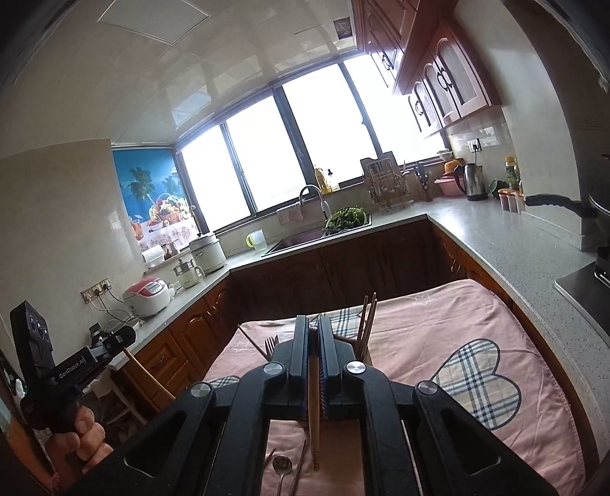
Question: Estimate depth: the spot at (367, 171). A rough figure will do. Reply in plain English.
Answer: Maybe 5 ft.

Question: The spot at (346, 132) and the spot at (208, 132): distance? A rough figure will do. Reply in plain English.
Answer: ~5 ft

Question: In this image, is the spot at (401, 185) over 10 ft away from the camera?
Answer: No

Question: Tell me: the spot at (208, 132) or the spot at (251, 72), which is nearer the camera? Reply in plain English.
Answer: The nearer one is the spot at (251, 72).

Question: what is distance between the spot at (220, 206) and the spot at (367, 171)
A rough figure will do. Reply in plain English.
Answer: approx 5 ft

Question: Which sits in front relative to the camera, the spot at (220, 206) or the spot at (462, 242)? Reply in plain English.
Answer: Looks like the spot at (462, 242).

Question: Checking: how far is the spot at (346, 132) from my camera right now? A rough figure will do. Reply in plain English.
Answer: Approximately 6 ft.

